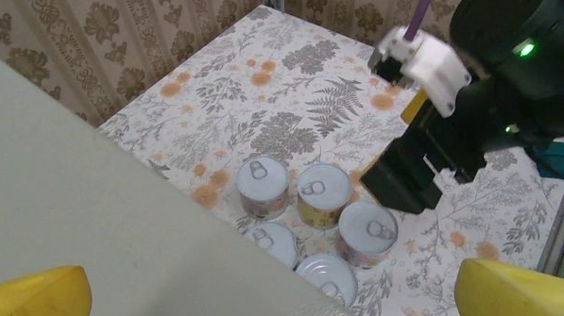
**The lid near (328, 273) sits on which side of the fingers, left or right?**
Right

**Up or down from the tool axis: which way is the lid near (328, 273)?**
Down

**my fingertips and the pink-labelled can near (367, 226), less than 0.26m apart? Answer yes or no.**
No

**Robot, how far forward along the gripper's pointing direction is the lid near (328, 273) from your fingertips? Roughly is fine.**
~0.26m

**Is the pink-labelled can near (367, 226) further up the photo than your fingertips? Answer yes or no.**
Yes

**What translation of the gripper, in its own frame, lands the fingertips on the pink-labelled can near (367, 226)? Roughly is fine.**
0.13m to the right, 0.22m down, 0.31m forward

